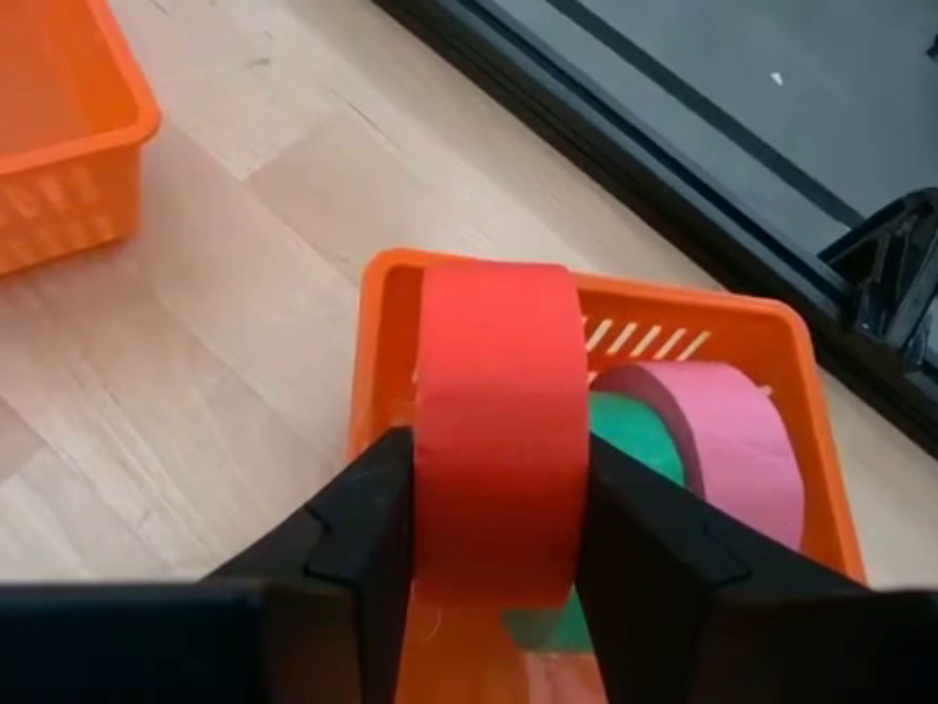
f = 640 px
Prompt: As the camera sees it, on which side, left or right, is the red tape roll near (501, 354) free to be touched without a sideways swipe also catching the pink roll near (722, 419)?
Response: left

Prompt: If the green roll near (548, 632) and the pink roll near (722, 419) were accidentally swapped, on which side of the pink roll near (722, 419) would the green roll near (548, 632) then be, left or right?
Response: right

